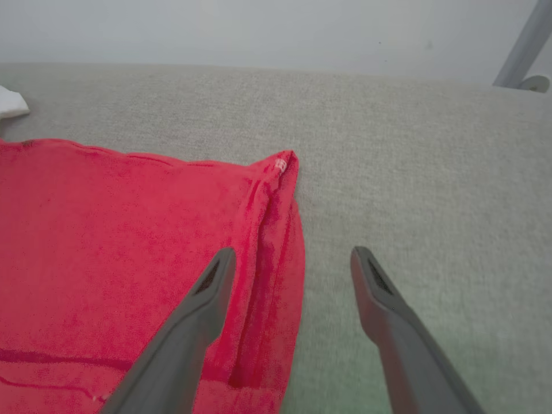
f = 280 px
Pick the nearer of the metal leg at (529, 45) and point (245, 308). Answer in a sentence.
Of the two, the metal leg at (529, 45) and point (245, 308), the one nearest the camera is point (245, 308).

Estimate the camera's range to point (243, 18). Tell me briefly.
The distance between the lens and point (243, 18) is 16.0 inches.

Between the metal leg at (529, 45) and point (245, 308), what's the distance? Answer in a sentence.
The vector from the metal leg at (529, 45) to point (245, 308) has a length of 19.7 inches.

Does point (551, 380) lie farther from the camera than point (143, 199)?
No.

